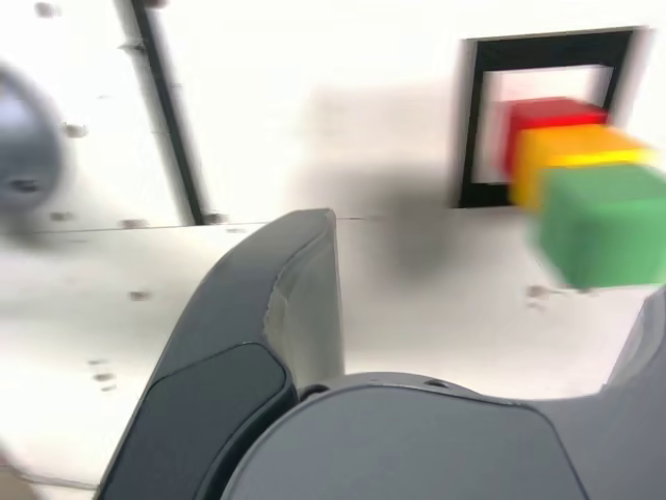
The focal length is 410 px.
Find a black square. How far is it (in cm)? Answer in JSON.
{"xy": [605, 47], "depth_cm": 22.9}
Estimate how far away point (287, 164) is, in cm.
26.9
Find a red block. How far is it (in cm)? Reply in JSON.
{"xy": [552, 111], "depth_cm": 21.9}
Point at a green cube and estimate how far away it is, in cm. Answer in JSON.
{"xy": [602, 223], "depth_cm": 15.3}
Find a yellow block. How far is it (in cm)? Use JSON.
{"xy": [577, 146], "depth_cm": 18.9}
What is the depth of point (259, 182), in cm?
27.7
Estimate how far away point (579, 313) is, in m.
0.333
